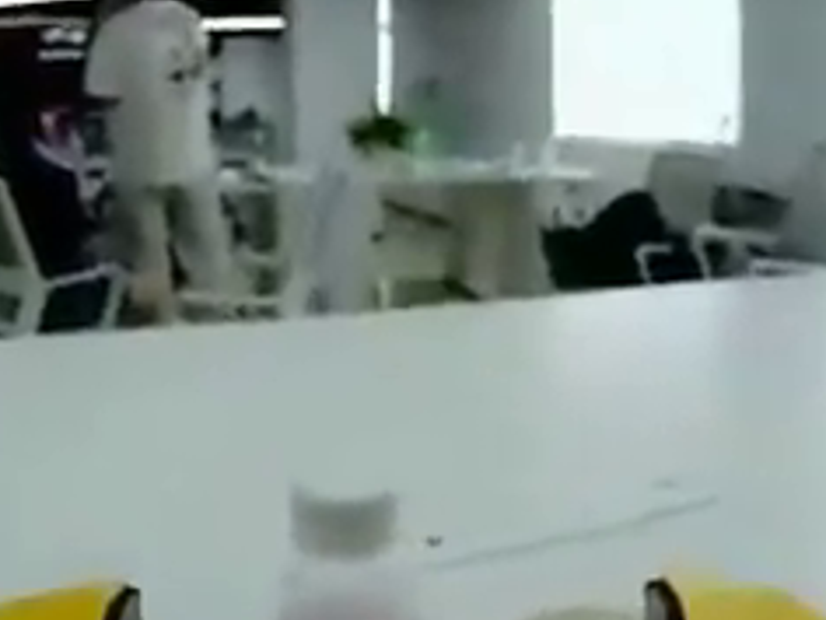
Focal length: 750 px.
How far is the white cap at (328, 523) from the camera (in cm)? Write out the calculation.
Physical size ≈ 2.8 cm
Endpoints: (292, 523), (393, 523)
Size in pixels = 393 − 292 = 101 px
Depth = focal length × physical size / size in pixels = 750 × 2.8 / 101 = 20.8 cm
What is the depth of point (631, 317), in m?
1.01
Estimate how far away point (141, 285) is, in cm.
263.6
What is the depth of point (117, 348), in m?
0.90
